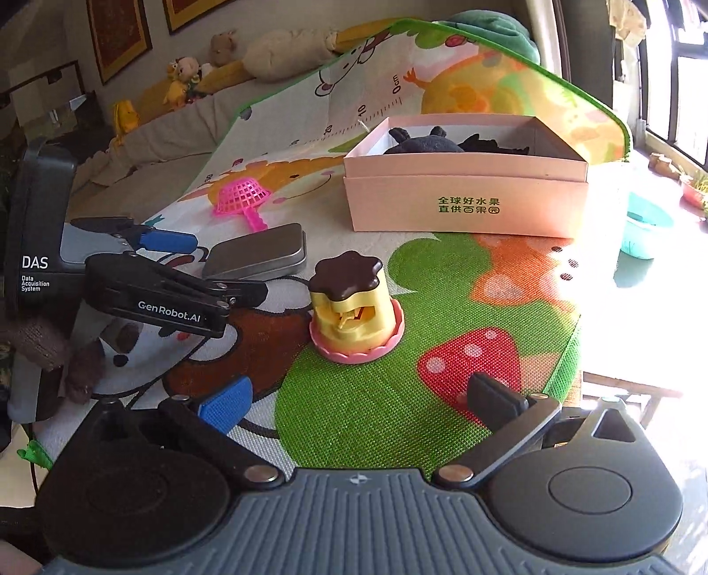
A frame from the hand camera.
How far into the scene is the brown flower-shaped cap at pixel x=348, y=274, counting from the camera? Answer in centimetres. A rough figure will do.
~16 centimetres
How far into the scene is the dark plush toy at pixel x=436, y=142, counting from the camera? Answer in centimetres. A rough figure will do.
~25 centimetres
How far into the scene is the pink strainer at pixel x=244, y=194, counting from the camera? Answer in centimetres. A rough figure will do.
~37 centimetres
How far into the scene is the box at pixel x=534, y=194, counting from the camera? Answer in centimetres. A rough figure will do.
~22 centimetres
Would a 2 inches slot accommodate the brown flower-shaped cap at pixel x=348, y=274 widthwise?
yes
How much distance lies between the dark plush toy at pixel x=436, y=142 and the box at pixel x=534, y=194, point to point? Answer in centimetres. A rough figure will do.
~9 centimetres
